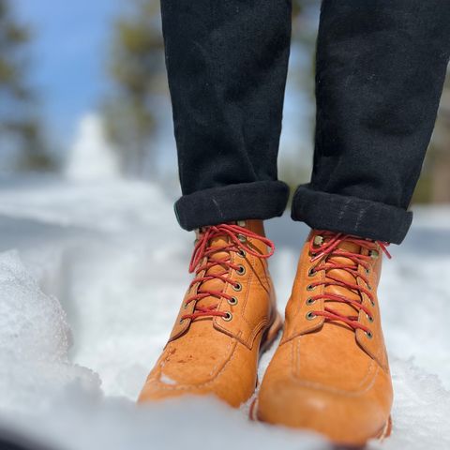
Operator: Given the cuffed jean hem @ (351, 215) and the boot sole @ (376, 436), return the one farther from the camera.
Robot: The cuffed jean hem.
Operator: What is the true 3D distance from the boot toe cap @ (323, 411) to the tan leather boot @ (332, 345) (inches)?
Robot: 3.6 inches.
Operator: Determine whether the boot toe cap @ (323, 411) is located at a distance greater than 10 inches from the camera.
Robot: Yes.
